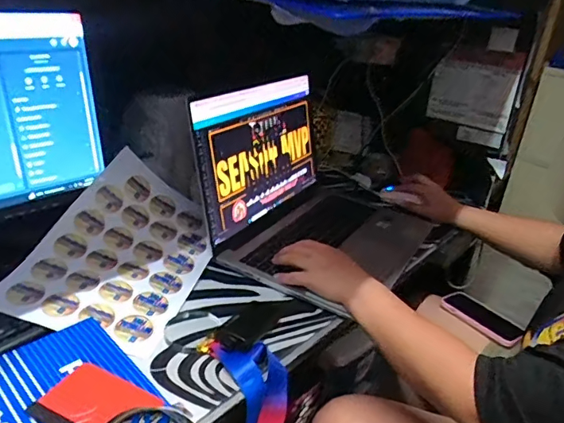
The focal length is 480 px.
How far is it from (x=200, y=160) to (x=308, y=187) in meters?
0.317

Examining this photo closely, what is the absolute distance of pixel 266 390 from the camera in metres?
0.537

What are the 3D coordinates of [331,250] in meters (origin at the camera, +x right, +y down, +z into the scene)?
(0.070, 0.055, 0.679)

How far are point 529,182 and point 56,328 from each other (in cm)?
99.2

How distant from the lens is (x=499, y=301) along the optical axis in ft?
5.540

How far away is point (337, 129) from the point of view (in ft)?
4.074

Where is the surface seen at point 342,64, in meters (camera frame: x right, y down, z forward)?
(0.129, -0.313, 1.022)

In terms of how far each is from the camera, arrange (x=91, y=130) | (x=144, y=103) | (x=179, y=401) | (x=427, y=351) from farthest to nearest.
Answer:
(x=144, y=103) > (x=91, y=130) > (x=427, y=351) > (x=179, y=401)

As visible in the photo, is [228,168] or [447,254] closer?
[228,168]

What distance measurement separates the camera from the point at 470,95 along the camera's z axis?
1028 millimetres

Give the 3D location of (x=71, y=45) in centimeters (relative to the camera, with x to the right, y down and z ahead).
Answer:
(-28.5, -22.4, 66.1)

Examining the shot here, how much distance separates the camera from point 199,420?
48.4cm

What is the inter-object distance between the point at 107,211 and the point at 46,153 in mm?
115

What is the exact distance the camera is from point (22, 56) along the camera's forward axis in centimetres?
62.0

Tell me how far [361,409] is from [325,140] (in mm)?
644

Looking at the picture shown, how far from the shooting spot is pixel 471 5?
0.680 m

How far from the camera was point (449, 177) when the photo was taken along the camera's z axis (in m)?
1.044

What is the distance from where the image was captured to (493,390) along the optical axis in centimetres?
49.4

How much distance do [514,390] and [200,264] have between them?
0.435 meters

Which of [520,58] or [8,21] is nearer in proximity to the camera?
[8,21]

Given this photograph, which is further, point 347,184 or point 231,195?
point 347,184

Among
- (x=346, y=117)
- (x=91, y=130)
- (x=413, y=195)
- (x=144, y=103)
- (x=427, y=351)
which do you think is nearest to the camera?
(x=427, y=351)

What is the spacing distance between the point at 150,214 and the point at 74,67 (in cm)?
23.2
